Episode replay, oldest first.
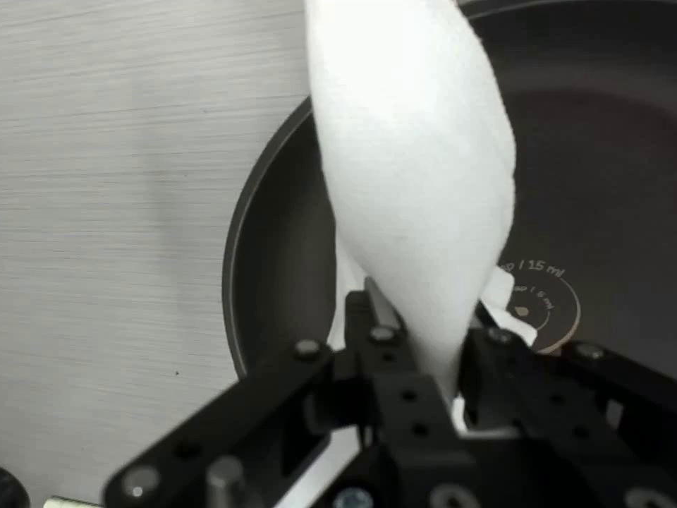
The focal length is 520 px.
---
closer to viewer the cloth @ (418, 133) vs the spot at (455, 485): The spot at (455, 485).
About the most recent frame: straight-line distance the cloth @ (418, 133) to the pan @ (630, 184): 184 mm.
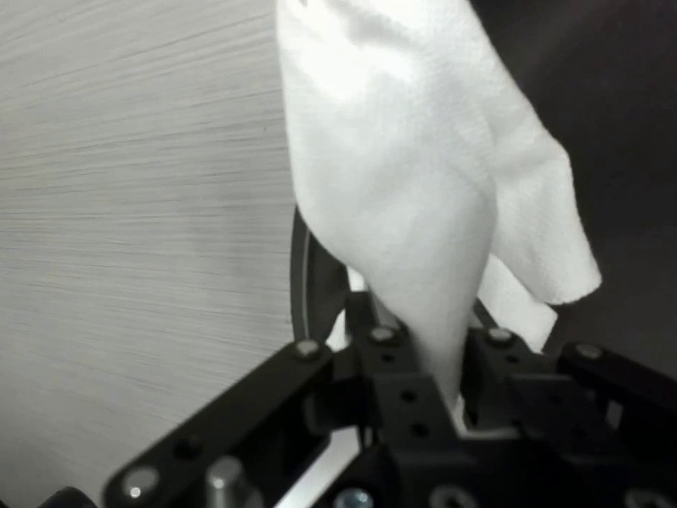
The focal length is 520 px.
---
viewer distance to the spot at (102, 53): 264 mm.
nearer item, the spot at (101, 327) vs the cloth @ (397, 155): The cloth @ (397, 155).
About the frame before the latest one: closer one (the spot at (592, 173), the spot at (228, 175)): The spot at (592, 173).
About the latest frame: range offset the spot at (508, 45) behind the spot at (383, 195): 31 mm.
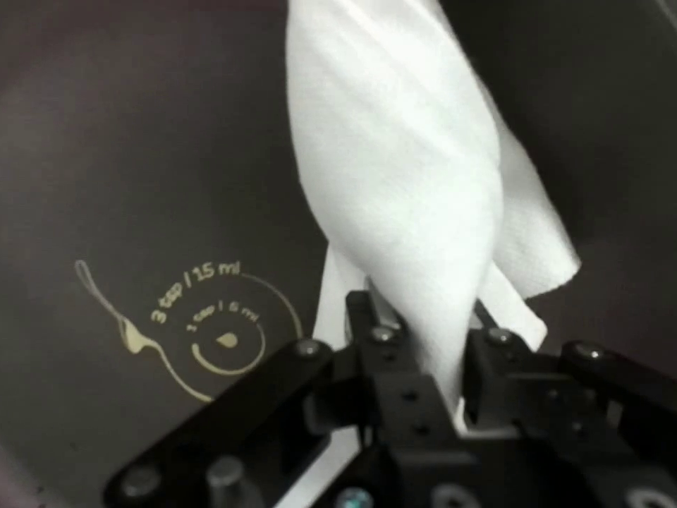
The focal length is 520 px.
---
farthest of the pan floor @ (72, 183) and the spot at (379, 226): The pan floor @ (72, 183).
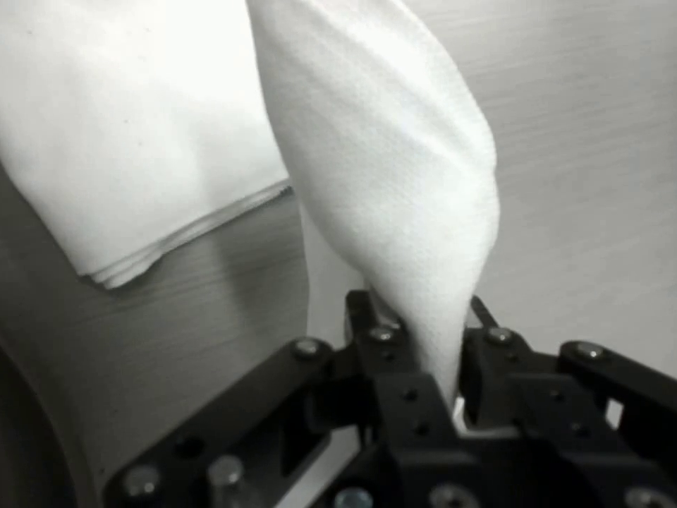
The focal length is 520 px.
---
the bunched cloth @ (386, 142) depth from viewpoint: 132 mm.
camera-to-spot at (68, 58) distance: 203 mm.
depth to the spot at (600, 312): 353 mm.
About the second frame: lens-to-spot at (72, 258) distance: 349 mm.
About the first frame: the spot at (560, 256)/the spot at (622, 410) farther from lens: The spot at (560, 256).
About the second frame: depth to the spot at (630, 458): 83 mm.
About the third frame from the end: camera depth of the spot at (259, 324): 283 mm.
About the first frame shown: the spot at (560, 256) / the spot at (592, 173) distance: 47 mm.
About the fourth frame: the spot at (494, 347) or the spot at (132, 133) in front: The spot at (494, 347).
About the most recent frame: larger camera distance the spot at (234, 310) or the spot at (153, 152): The spot at (234, 310).
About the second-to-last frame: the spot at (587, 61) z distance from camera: 144 mm.
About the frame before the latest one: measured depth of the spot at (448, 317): 135 mm.
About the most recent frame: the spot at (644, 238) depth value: 362 mm.
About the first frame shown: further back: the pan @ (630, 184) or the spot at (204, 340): The spot at (204, 340).
